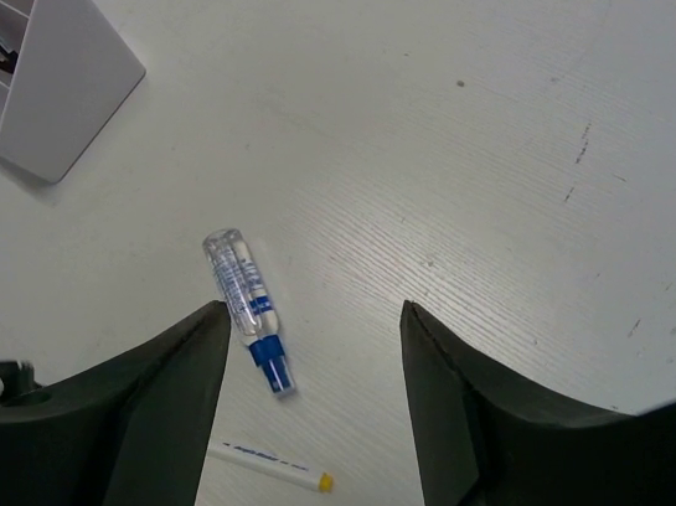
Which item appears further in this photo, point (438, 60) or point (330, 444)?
point (438, 60)

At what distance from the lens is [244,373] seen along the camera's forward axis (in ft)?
1.192

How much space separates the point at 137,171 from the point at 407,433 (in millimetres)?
320

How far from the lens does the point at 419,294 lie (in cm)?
35.9

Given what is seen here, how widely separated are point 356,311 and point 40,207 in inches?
12.28

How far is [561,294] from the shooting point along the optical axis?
34.2 cm

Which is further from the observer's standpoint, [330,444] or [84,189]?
[84,189]

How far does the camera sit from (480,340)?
342mm

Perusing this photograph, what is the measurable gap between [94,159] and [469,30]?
1.171 feet

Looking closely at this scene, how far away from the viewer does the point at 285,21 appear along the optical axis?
458 millimetres

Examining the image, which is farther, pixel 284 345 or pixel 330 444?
pixel 284 345

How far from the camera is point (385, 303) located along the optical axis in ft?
1.186

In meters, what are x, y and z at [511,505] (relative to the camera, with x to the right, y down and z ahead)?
(0.022, 0.033, 0.062)

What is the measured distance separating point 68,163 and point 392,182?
0.299m

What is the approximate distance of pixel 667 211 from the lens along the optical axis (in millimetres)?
346

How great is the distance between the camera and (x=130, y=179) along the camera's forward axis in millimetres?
436

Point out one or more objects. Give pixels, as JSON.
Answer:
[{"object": "clear-blue tube", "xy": [248, 308]}]

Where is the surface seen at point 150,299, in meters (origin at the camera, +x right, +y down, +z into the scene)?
(-0.153, 0.038, 0.396)
